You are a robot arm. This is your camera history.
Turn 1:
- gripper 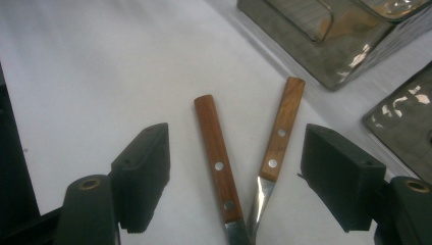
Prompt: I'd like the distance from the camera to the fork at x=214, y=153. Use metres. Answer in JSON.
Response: {"answer_m": 0.162}

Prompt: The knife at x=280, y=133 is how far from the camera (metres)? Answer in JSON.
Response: {"answer_m": 0.170}

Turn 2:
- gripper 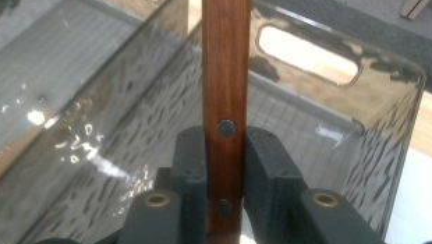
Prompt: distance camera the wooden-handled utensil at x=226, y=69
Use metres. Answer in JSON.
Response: {"answer_m": 0.085}

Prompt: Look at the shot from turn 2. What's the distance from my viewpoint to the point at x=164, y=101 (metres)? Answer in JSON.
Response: {"answer_m": 0.221}

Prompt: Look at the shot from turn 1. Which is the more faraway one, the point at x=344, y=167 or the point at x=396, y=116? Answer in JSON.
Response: {"answer": "point at x=396, y=116"}

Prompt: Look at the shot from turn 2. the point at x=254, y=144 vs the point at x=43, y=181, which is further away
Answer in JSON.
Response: {"answer": "point at x=43, y=181"}

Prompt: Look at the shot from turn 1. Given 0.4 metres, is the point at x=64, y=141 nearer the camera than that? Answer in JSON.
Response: {"answer": true}

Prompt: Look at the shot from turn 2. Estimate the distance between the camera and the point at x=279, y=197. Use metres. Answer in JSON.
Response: {"answer_m": 0.071}

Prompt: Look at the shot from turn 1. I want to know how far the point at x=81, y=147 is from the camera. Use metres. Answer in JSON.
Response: {"answer_m": 0.170}

